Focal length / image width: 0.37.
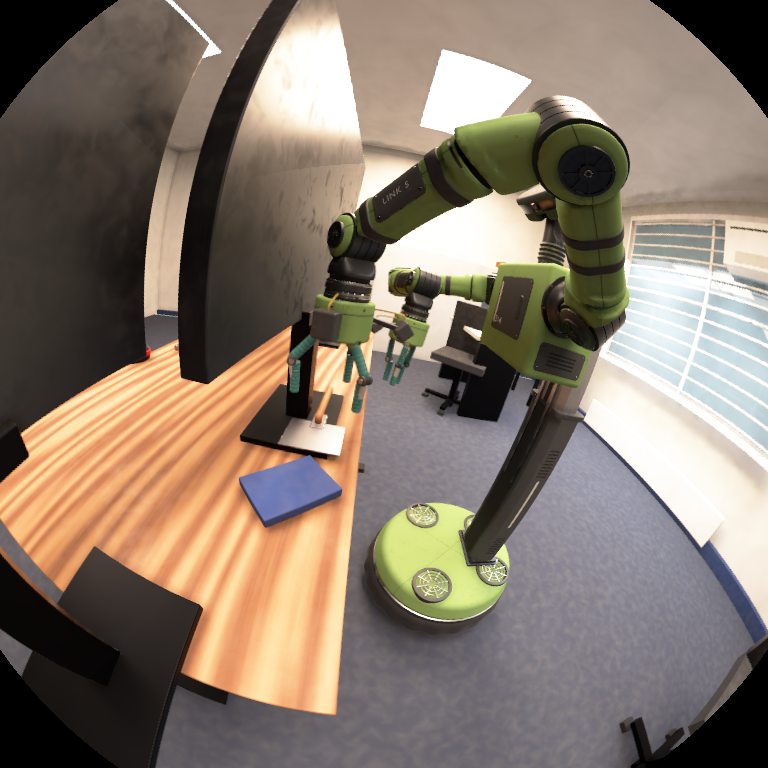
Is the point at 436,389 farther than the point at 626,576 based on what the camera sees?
Yes

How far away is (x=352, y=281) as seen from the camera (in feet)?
1.100

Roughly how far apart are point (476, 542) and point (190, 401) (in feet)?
3.203

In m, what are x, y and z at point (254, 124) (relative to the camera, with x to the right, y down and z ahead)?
(-0.097, -0.195, 0.131)

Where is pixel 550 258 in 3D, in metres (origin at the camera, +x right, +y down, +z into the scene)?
(0.367, -0.277, 0.503)

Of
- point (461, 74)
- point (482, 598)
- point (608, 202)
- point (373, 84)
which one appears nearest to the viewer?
point (608, 202)

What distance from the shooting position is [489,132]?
0.495 ft

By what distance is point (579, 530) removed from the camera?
1294 millimetres

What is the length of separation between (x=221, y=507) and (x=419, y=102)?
333.9 centimetres

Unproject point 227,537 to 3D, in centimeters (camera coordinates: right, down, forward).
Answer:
(-21.3, 20.9, 30.2)

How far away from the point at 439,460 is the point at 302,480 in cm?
153.1

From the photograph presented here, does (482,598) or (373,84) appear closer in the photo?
(482,598)

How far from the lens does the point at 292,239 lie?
307mm

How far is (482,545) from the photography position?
809 millimetres

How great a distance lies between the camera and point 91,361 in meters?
0.135

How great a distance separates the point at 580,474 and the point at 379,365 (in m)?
2.470

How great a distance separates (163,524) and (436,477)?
1561mm

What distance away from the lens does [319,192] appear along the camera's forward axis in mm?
352

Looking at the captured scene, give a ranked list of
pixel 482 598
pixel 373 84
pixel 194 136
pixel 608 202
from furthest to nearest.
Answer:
pixel 194 136 → pixel 373 84 → pixel 482 598 → pixel 608 202

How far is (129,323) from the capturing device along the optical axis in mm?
175

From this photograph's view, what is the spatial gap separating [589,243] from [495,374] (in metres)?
2.264

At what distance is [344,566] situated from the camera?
1.026 ft
